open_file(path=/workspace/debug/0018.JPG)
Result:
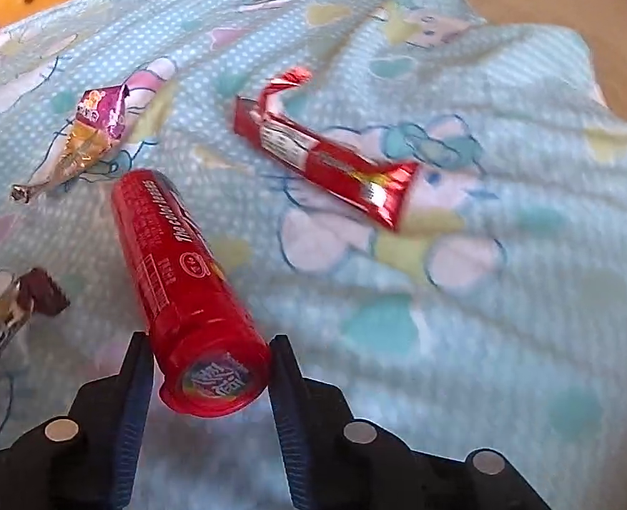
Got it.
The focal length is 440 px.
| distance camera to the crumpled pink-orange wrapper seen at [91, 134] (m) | 0.200 |
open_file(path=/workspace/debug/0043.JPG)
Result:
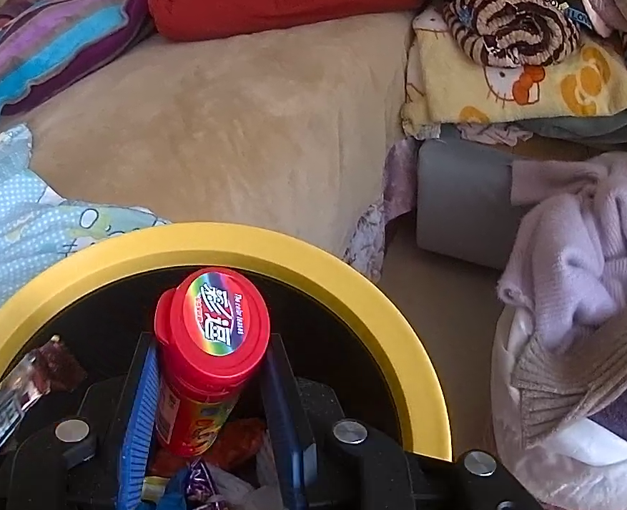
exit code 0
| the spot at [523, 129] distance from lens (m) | 0.675 |
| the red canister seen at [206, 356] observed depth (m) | 0.105 |
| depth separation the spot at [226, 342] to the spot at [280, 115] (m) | 0.395 |
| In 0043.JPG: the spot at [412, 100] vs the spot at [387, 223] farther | spot at [387, 223] |
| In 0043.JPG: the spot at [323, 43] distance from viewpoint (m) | 0.611 |
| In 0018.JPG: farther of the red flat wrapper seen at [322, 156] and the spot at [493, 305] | red flat wrapper seen at [322, 156] |
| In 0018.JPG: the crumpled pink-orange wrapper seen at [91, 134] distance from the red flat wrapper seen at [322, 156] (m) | 0.120 |
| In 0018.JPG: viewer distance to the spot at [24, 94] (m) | 0.265 |
